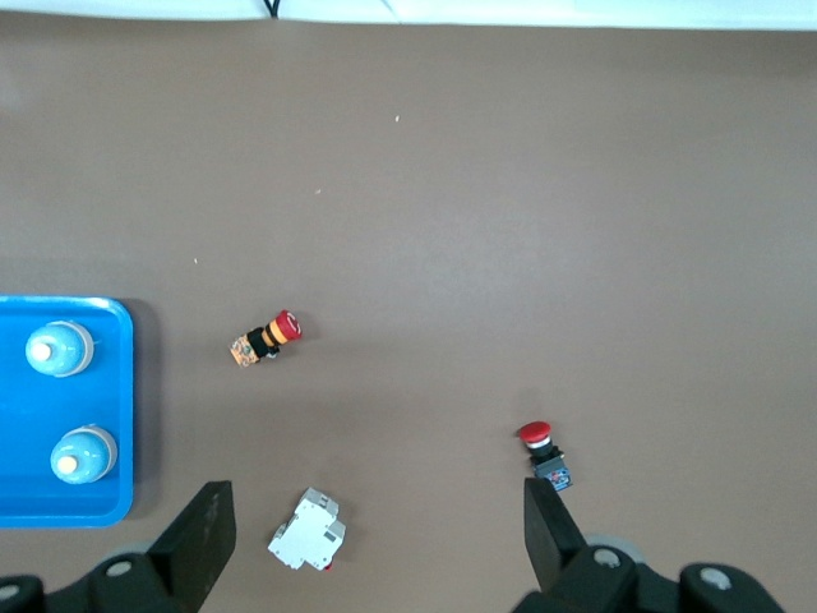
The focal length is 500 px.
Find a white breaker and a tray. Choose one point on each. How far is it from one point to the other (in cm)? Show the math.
White breaker: pixel (310, 537), depth ≈ 56.3 cm
Tray: pixel (41, 405), depth ≈ 58.6 cm
Gap in the image plane ≈ 35.9 cm
Depth gap = 58.6 - 56.3 = 2.3 cm
Total distance = √(gap in the image plane² + depth gap²) = √(35.9² + 2.3²) = 36.0 cm
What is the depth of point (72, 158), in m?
0.579
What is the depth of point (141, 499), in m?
0.593
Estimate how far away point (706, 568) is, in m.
0.099
